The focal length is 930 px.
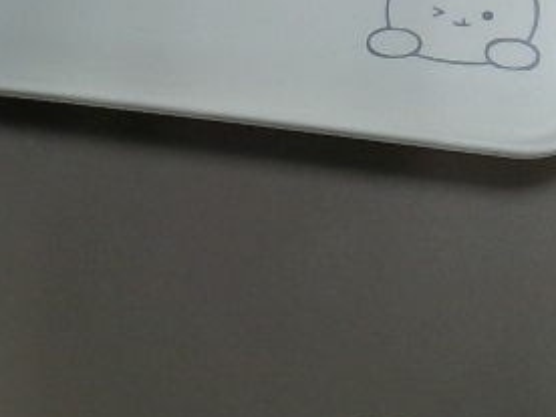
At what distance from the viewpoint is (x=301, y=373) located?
31.1cm

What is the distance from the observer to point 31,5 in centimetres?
36.6

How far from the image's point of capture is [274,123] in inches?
13.07

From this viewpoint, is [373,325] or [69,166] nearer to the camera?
[373,325]

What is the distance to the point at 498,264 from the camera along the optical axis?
0.317 meters

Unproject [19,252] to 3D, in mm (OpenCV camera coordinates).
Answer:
(-95, 16, 335)

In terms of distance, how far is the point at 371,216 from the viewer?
12.83 inches

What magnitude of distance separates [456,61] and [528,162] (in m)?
0.045

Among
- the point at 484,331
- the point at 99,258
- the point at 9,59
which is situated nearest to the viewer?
the point at 484,331

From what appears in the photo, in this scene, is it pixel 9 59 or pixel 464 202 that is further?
pixel 9 59

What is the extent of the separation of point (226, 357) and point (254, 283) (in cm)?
2.8

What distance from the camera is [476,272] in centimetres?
31.6

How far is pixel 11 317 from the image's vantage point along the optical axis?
327 millimetres

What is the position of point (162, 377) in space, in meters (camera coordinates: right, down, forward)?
(-0.040, 0.058, 0.315)

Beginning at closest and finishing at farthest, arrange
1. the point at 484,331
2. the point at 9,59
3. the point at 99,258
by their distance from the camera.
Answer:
the point at 484,331
the point at 99,258
the point at 9,59

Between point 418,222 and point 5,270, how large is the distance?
0.487 feet

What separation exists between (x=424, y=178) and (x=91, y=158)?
12.1 centimetres

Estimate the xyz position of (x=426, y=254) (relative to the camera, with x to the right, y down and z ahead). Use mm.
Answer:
(50, 16, 320)

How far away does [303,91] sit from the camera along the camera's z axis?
0.341 m

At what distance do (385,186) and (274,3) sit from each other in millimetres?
84

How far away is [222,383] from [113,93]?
11.7 centimetres

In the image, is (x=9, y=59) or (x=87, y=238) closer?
(x=87, y=238)

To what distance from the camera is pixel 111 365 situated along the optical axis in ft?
1.044
